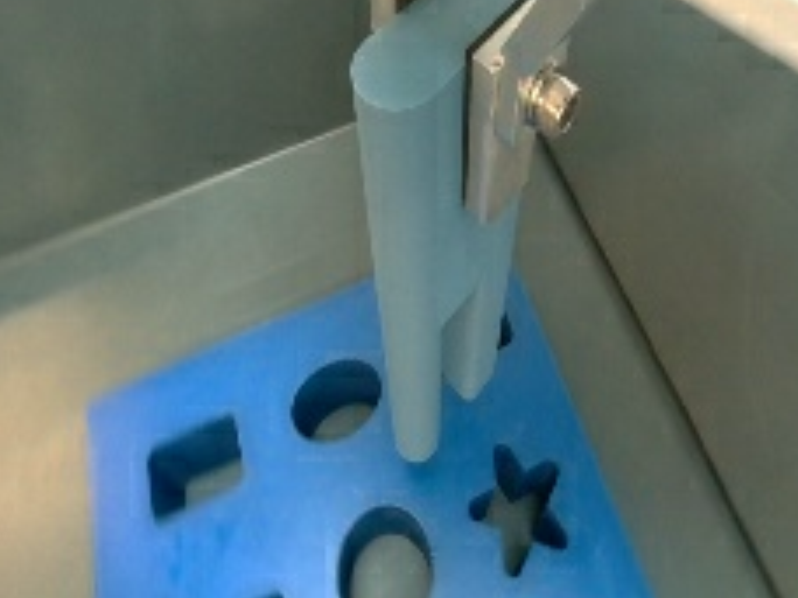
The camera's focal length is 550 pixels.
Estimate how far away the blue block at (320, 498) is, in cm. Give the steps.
Actual size ≈ 24.1 cm
Opposite edges: (96, 498), (607, 498)
Size in the image = 607 − 96 = 511 px
Distance = focal length × actual size / size in the image = 550 × 24.1 / 511 = 25.9 cm
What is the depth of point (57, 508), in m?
0.299
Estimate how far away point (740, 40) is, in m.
0.308
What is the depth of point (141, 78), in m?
0.339
